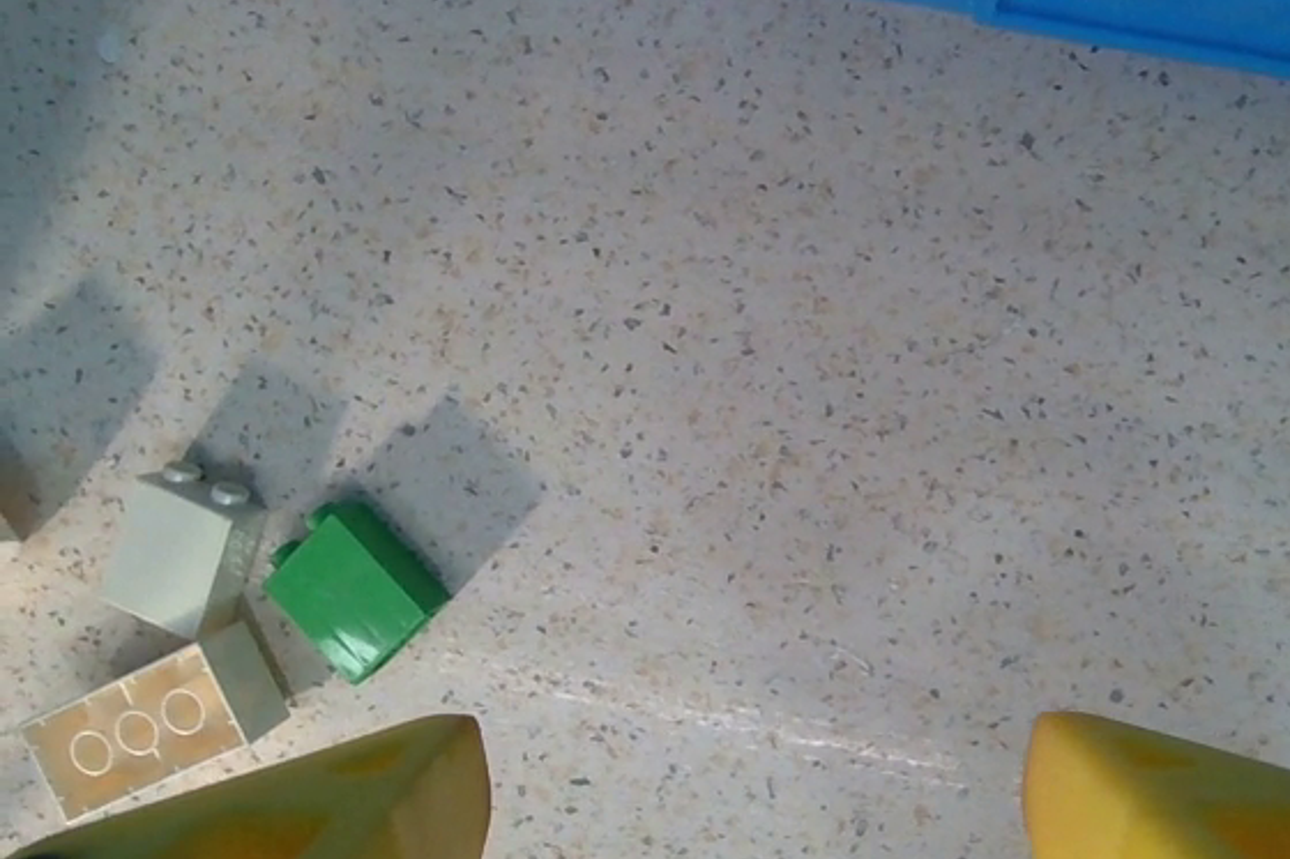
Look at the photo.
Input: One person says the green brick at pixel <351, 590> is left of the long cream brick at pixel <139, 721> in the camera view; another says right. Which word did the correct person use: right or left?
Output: right
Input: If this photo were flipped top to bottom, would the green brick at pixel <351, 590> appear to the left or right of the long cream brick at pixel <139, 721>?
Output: right
